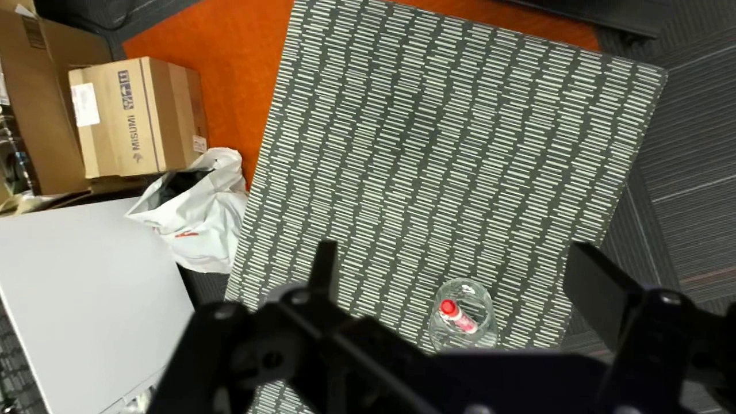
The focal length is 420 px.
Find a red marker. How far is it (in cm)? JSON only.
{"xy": [451, 311], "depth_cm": 47.2}
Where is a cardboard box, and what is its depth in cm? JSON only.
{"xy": [136, 95], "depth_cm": 105.2}
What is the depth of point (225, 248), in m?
1.132
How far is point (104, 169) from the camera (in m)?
1.099
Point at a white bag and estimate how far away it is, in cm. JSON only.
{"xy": [195, 220], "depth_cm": 106.8}
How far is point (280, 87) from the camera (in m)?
0.585
